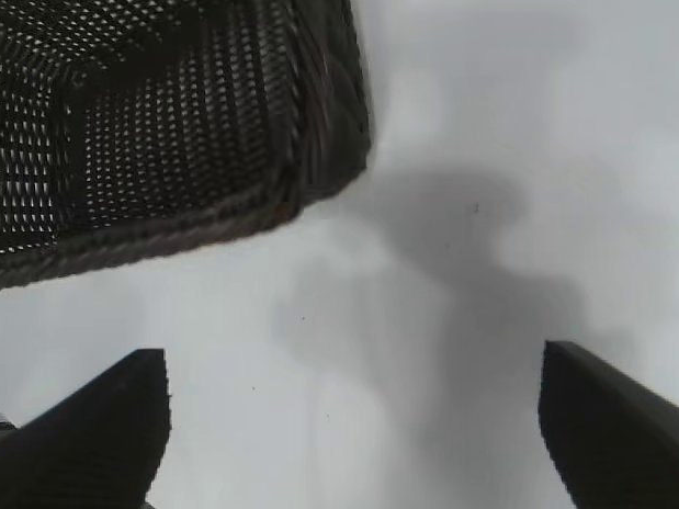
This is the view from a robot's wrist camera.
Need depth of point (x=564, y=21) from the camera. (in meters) 0.297
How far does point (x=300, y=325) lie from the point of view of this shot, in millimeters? 339
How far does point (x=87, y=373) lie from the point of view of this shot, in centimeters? 43.2
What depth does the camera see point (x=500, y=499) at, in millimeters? 262
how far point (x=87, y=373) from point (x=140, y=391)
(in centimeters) 36.4
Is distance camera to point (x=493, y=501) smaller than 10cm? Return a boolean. false
